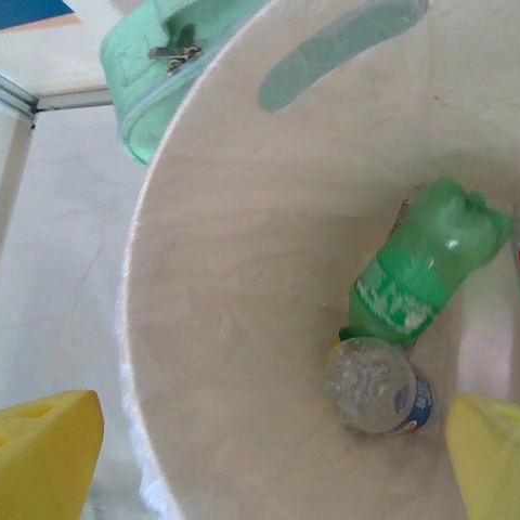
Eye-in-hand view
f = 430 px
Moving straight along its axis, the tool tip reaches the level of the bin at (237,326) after 0.122 meters.
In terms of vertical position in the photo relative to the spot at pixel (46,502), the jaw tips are further up.
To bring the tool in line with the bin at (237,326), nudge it left.
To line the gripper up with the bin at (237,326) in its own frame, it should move 0.019 meters left and 0.064 meters down.
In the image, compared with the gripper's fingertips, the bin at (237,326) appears higher.
